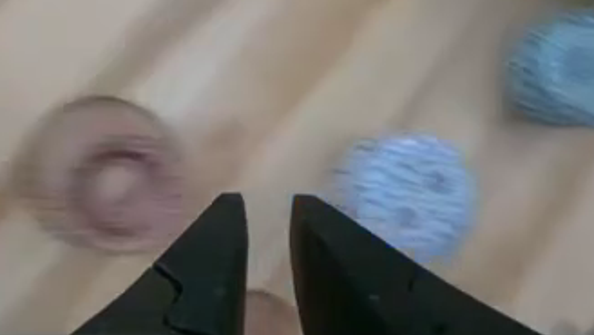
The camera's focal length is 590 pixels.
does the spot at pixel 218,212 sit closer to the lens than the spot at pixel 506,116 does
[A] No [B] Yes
[B]
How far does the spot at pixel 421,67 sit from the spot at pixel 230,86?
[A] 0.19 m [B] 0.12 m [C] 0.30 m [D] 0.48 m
[B]
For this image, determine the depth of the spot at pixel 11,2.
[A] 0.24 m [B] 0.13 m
[A]
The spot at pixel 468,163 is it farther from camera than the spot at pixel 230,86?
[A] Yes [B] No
[A]
